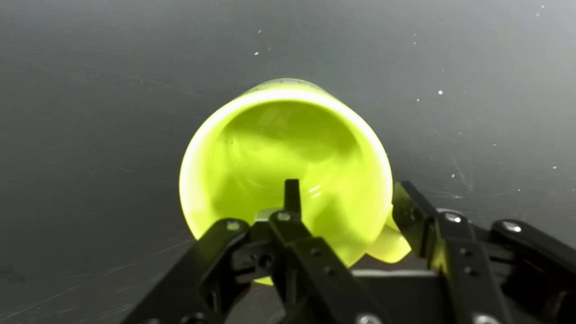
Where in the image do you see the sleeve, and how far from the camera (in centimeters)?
not visible
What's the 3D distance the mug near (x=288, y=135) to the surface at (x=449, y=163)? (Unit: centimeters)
about 11 centimetres
